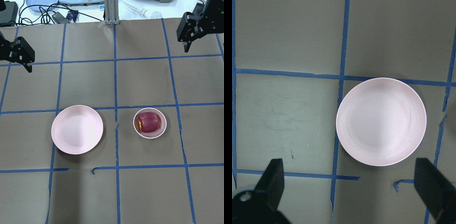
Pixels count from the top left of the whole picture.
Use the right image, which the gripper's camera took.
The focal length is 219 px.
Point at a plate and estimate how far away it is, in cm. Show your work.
Pixel: (380, 121)
Opposite edges: (335, 122), (426, 122)
Apparent size = 426 - 335 = 91 px
Actual size ≈ 19.7 cm
Depth = focal length * actual size / apparent size = 219 * 19.7 / 91 = 47.4 cm
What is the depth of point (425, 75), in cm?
48.2
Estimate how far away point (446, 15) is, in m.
0.46
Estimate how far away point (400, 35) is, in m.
0.47
